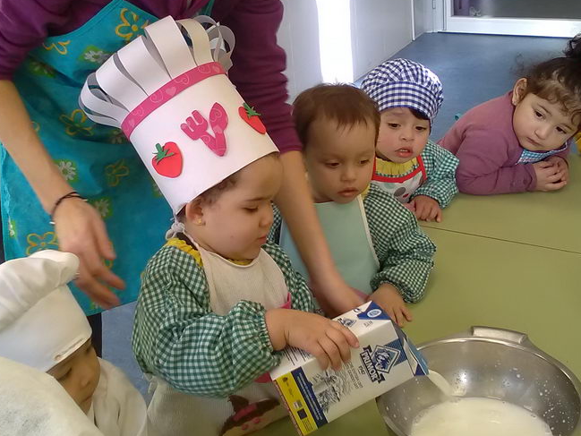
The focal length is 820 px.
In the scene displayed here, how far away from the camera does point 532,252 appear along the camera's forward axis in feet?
4.56

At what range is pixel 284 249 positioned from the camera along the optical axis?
1340mm

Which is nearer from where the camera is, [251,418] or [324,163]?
[251,418]

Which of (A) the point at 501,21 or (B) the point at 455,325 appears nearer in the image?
(B) the point at 455,325

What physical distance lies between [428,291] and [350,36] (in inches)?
105

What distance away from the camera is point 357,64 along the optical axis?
3894 mm

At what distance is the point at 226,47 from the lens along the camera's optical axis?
1.12m

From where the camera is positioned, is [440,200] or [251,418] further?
[440,200]

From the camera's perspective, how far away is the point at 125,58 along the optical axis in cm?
95

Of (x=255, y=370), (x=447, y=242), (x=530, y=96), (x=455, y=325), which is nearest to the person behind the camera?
(x=255, y=370)

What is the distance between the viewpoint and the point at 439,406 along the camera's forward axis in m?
1.02

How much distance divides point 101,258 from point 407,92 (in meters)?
0.90

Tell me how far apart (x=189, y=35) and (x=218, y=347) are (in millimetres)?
372

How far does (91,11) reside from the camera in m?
1.04

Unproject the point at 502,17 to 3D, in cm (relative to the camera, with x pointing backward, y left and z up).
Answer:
(-441, -112, 106)

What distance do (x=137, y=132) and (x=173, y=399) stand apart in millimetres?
345

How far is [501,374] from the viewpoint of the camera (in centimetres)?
104

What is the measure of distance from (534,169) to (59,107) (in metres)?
0.94

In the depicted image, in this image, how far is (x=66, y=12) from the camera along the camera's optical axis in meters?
1.03

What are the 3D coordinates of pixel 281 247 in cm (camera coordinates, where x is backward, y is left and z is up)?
(-131, 1, -5)

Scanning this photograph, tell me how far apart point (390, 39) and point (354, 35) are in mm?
453

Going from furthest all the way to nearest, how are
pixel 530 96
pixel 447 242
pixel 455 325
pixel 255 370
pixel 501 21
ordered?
pixel 501 21 → pixel 530 96 → pixel 447 242 → pixel 455 325 → pixel 255 370

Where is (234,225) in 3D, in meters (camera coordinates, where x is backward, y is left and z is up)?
(-1.01, 0.07, -0.01)
